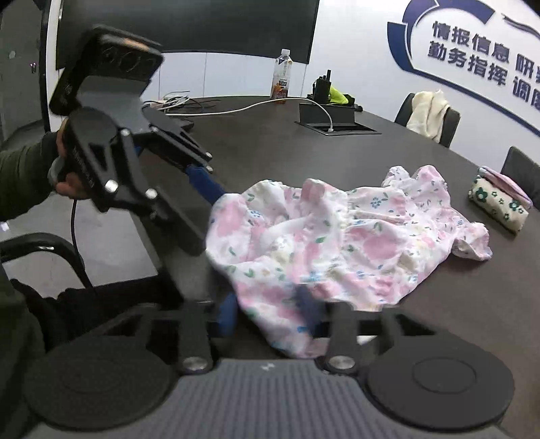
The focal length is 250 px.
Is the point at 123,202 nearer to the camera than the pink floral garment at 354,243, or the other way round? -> the point at 123,202
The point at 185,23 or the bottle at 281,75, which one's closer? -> the bottle at 281,75
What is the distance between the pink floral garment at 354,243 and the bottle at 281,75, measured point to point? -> around 82.5 centimetres
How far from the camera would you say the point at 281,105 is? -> around 79.7 centimetres
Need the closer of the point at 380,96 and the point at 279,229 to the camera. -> the point at 279,229
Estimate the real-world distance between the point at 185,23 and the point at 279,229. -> around 199.8 centimetres
